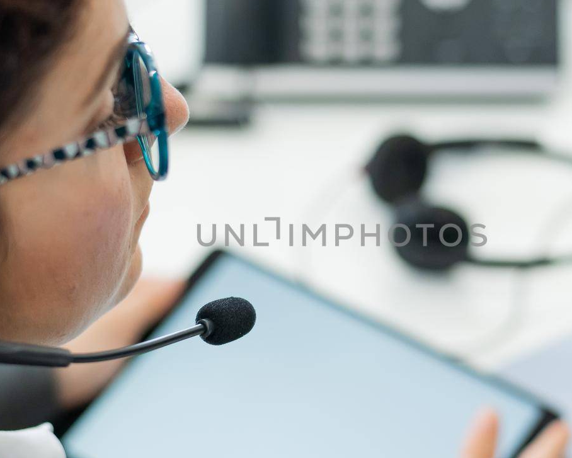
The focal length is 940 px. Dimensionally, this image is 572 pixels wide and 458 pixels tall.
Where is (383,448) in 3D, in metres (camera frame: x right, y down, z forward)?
(0.07, 0.15, 0.64)

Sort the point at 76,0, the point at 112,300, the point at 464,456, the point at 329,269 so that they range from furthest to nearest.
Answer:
the point at 329,269 → the point at 464,456 → the point at 112,300 → the point at 76,0

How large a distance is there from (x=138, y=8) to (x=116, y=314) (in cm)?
44

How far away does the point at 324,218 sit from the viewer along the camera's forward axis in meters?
0.85

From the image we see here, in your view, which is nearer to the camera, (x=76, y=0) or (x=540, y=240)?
(x=76, y=0)

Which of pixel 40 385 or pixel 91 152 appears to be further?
pixel 40 385

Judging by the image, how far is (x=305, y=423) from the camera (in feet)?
2.14

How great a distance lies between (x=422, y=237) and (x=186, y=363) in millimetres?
219

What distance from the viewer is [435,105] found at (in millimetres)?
932

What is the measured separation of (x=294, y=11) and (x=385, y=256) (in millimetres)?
277

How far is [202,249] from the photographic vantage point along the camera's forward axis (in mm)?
832

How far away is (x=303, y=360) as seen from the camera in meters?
0.68

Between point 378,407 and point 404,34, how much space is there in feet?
1.36

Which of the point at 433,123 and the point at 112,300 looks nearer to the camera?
the point at 112,300

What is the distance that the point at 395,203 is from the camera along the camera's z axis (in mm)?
826

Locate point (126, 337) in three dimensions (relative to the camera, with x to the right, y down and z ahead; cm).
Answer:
(-12, 8, 73)

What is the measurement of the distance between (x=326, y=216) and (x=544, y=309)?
8.4 inches

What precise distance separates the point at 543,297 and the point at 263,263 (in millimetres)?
235

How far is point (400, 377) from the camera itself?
26.3 inches

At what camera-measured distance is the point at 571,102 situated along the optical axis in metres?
0.92

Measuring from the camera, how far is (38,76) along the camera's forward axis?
357 mm

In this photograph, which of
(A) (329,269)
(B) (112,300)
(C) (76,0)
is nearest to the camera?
(C) (76,0)

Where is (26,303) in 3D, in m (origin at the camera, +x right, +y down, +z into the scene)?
(-0.12, 0.03, 0.42)
